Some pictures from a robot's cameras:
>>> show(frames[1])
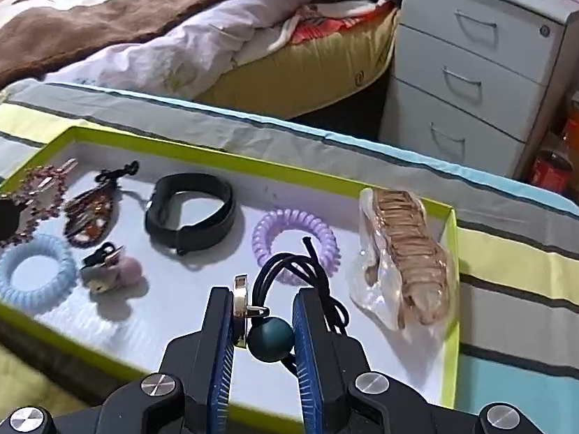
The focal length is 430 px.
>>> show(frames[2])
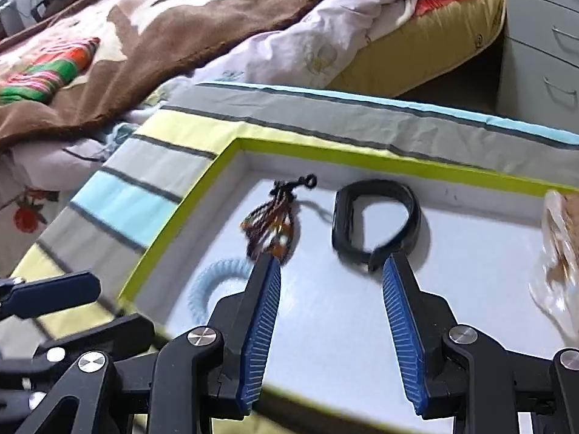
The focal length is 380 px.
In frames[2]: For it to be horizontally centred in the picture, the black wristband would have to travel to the left.
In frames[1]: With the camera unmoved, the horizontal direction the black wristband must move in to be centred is right.
